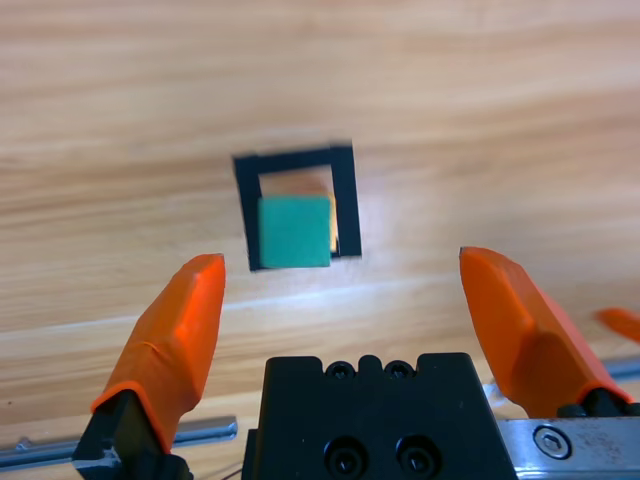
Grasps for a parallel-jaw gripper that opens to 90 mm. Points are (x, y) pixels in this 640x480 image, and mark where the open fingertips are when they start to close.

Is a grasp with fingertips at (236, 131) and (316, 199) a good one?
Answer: No

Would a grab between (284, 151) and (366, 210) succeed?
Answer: No

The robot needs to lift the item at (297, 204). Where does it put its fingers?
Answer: [[250, 226], [339, 226]]

